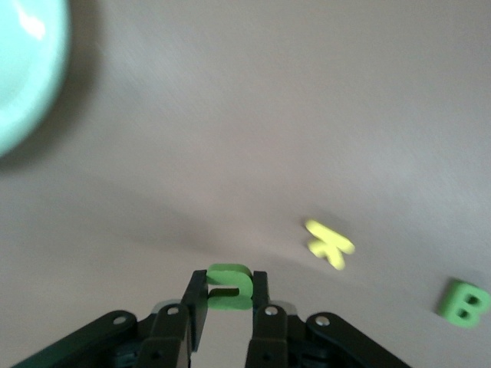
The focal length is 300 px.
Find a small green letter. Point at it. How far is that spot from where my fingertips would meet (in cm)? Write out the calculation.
Where the fingertips would meet: at (229, 299), depth ≈ 16.4 cm
Small green letter: at (466, 300), depth ≈ 21.2 cm
Forward = object depth - fingertip depth = 21.2 - 16.4 = 4.8 cm
Right of the fingertips ≈ 16.7 cm
Down from the fingertips ≈ 2.0 cm
Distance = √(forward² + right² + down²) = √(4.8² + 16.7² + 2.0²) = 17.5 cm
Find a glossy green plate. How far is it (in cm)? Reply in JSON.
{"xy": [34, 26], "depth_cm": 19.2}
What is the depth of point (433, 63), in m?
0.192
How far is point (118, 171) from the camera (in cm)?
21.0
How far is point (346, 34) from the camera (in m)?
0.191
